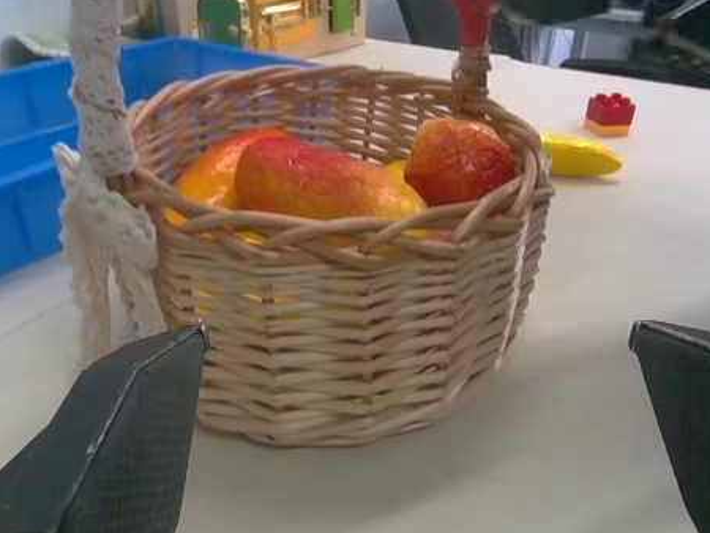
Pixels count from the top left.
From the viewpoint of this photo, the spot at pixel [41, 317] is 0.330 meters away.
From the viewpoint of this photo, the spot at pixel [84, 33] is 0.185 meters away.
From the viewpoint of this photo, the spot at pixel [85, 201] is 0.214 meters away.
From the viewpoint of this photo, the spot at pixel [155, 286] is 0.226 meters away.
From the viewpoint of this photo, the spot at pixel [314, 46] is 0.819 meters away.
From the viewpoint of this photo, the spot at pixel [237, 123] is 0.340 meters away.
